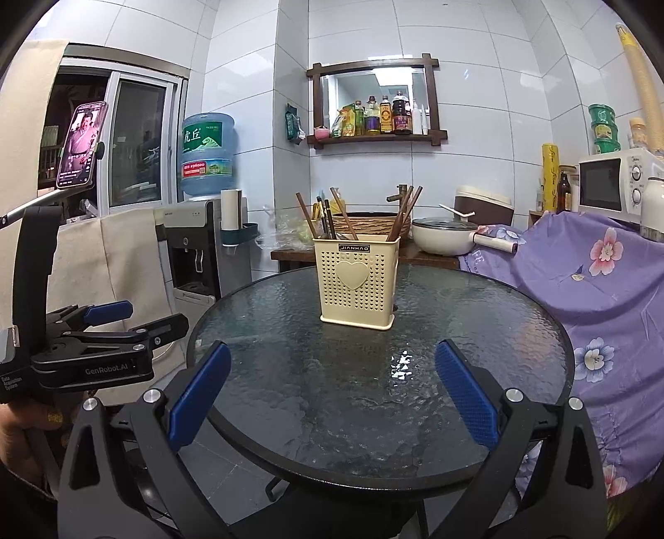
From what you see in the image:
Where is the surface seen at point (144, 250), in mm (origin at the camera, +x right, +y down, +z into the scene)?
(-868, -80, 951)

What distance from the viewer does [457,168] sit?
118.3 centimetres

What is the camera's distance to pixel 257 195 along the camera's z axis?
1.150 m

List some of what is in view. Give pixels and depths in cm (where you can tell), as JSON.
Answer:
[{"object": "pot", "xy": [444, 236], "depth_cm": 88.5}, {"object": "round glass table", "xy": [374, 394]}, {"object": "cream perforated utensil holder", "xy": [358, 282], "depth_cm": 42.8}]

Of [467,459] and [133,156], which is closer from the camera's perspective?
[467,459]

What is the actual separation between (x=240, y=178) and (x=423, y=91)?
1111 millimetres

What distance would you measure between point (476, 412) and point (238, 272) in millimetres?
1202

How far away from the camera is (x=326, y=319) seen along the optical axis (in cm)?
47.7

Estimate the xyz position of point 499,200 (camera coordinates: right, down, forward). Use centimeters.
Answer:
(77.7, -31.2, 97.3)

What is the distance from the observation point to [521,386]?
24.4cm

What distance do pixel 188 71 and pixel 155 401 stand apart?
5.363ft

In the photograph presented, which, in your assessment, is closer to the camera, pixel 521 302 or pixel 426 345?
pixel 426 345

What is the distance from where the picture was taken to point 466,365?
0.301 feet

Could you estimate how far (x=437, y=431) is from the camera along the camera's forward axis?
0.694ft

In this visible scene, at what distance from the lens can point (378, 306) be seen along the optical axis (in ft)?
1.407

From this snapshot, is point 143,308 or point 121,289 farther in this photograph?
point 143,308

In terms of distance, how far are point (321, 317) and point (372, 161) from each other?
1.114m

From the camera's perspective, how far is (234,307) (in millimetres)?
548
